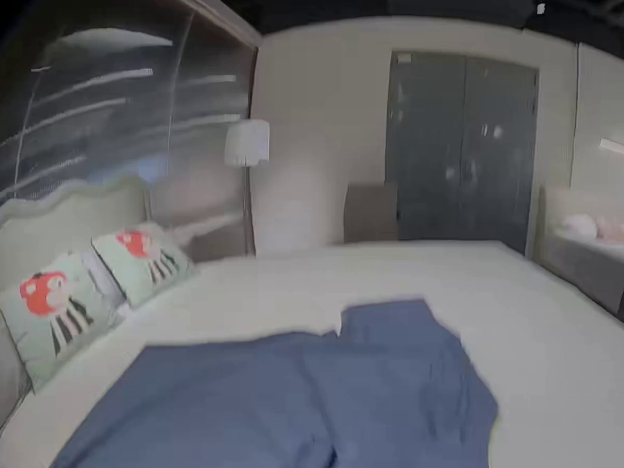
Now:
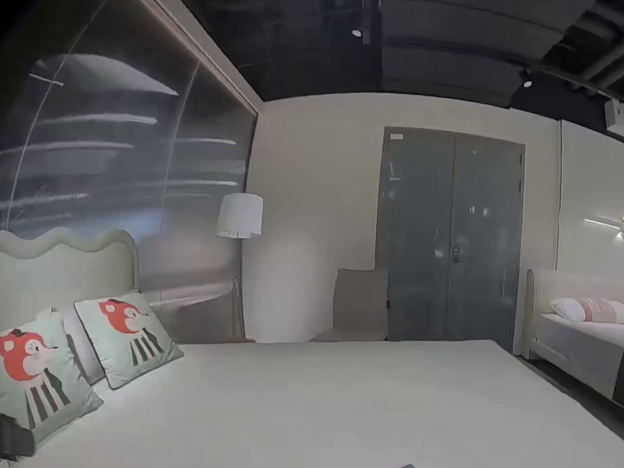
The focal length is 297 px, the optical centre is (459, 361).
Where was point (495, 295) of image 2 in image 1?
[506, 212]
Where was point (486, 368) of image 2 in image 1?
[490, 263]
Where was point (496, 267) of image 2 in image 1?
[508, 184]
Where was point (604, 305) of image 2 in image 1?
[616, 227]
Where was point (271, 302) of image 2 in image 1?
[282, 225]
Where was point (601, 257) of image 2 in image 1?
[616, 181]
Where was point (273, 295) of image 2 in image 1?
[283, 218]
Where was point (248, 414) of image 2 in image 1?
[267, 298]
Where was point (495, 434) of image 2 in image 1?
[492, 303]
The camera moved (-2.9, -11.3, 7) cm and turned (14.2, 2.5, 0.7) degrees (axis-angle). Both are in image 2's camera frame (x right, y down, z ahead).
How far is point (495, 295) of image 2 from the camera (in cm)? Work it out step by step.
Same point in image 1: (506, 212)
Lens distortion: too large to triangulate
Depth ≈ 297.2 cm
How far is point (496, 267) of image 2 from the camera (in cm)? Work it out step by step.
Same point in image 1: (508, 184)
Lens distortion: too large to triangulate
Depth ≈ 288.8 cm
